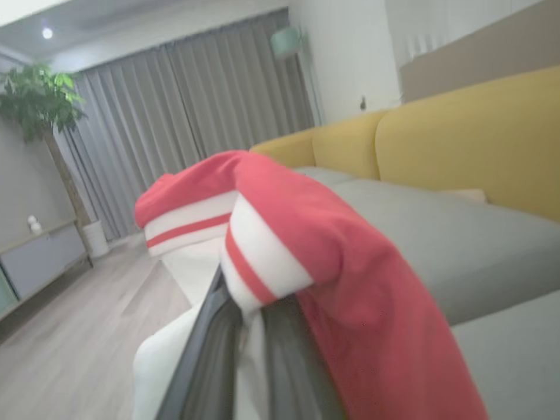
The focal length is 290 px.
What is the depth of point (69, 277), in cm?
265.3
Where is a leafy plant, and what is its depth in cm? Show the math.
Location: (37, 101)
Edges: (24, 66), (41, 136)
Size in the image = √((41 - 24)² + (136 - 66)²) = 72 px
Physical size ≈ 65.3 cm
Depth = focal length · physical size / size in the image = 290 · 65.3 / 72 = 263.0 cm
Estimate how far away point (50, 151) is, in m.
2.883
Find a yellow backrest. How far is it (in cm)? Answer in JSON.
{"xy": [516, 136], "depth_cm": 74.6}
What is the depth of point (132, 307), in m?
1.648
